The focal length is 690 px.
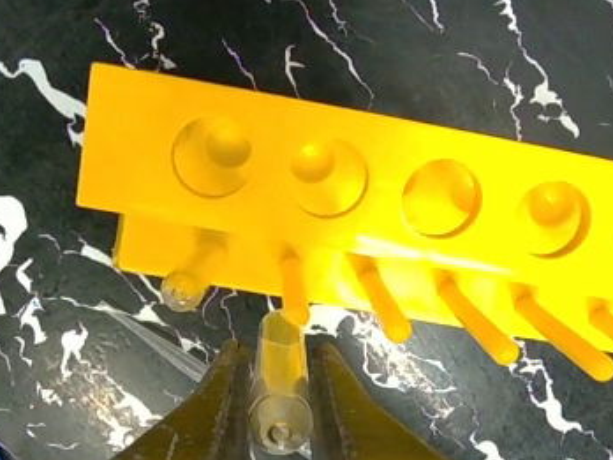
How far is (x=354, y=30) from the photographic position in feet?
0.889

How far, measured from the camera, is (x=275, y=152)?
18.6 cm

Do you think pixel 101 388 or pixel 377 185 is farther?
pixel 101 388

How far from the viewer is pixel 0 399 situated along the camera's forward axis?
28.6cm

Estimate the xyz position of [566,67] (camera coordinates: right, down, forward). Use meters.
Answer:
(0.102, -0.064, 0.277)

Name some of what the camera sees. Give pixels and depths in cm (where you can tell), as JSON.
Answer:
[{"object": "yellow-orange rack", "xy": [427, 207], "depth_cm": 19.9}, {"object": "thin transparent tube", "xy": [282, 397]}]

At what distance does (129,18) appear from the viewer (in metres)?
0.265

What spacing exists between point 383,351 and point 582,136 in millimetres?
119

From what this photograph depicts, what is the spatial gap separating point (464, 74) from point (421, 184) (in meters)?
0.095

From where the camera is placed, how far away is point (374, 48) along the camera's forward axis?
0.272m

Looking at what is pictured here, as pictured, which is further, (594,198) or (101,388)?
(101,388)

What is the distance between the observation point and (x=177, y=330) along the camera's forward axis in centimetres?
28.7

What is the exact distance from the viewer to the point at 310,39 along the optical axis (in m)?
0.270

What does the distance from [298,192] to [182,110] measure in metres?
0.038

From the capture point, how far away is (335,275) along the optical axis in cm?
23.6

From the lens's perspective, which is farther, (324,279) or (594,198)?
(324,279)

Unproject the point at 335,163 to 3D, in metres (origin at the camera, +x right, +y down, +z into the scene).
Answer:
(0.008, -0.018, 0.190)

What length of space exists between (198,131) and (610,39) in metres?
0.179
